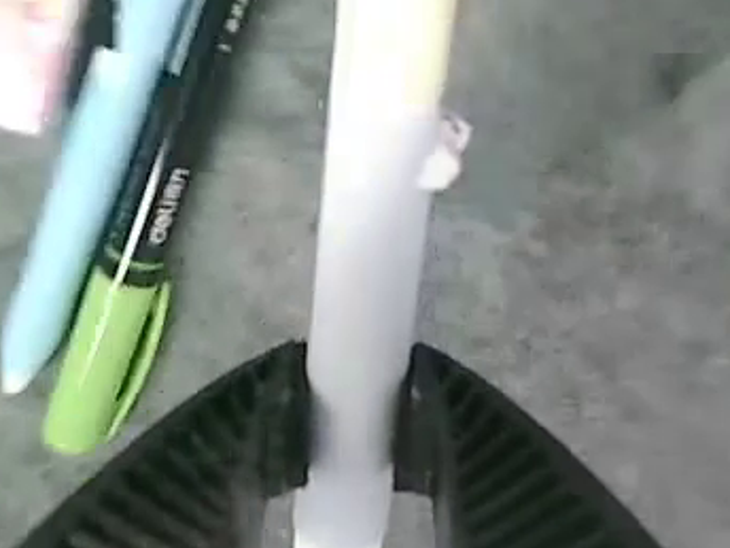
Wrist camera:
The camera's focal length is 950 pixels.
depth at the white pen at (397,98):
10.6 cm
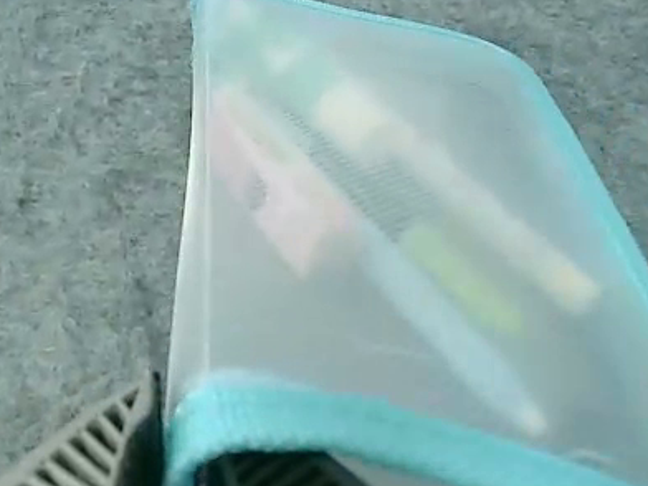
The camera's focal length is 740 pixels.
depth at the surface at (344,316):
21.5 cm
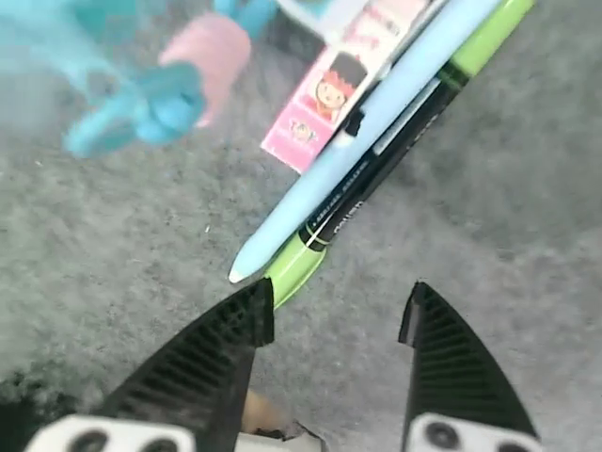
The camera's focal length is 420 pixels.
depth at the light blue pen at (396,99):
12.7 cm
